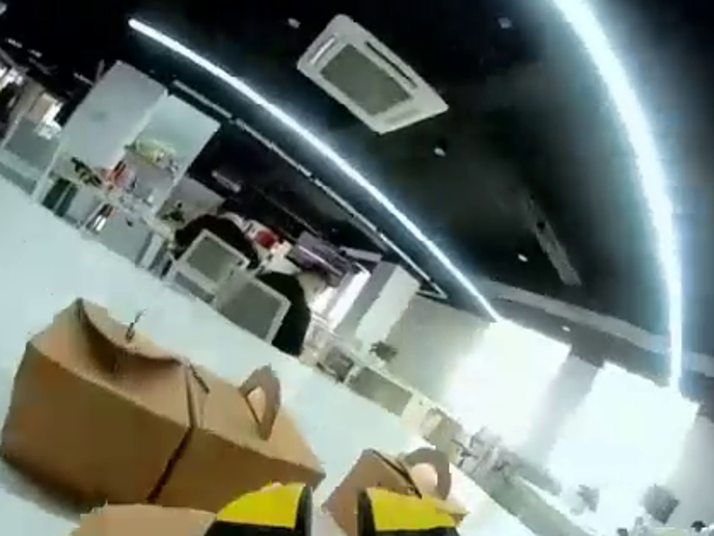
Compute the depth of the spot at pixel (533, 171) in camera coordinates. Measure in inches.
Roughly 98 in from the viewpoint.
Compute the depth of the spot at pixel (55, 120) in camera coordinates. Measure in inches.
Roughly 128 in from the viewpoint.
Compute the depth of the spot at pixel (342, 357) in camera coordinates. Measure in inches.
Roughly 173 in from the viewpoint.
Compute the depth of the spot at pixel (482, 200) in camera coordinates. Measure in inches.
Roughly 130 in from the viewpoint.
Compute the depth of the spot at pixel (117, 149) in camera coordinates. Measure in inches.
Roughly 140 in from the viewpoint.
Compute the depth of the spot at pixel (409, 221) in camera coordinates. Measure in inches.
Roughly 174 in from the viewpoint.
